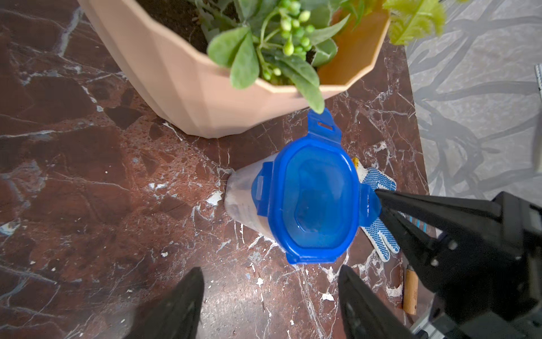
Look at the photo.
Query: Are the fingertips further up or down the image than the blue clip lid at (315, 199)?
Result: down
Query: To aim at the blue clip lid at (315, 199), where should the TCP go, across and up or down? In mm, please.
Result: right 33 mm, up 7 mm
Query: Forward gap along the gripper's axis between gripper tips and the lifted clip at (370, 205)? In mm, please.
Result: 70 mm
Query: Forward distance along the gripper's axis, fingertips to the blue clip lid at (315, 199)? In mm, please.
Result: 52 mm
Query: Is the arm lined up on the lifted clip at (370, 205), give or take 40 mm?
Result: no
